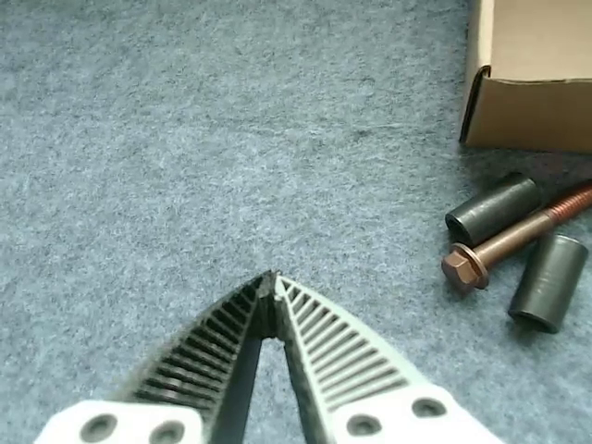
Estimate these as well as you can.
- closest to lens, the spot at (413, 55) or the spot at (19, 39): the spot at (413, 55)
- the spot at (257, 26) camera range: 26.1 cm
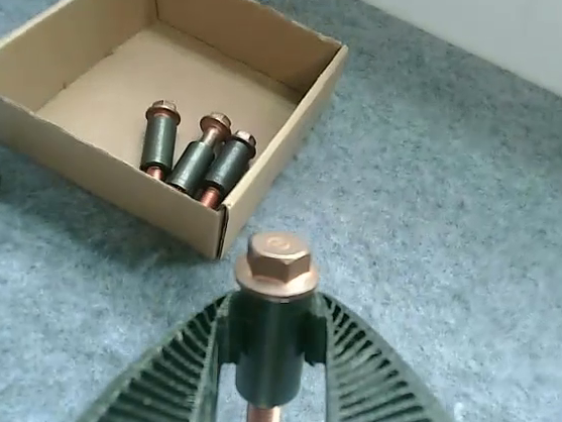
- closest to lens, the spot at (213, 84) or the spot at (139, 341): the spot at (139, 341)
- the spot at (457, 34) camera range: 40.4 cm
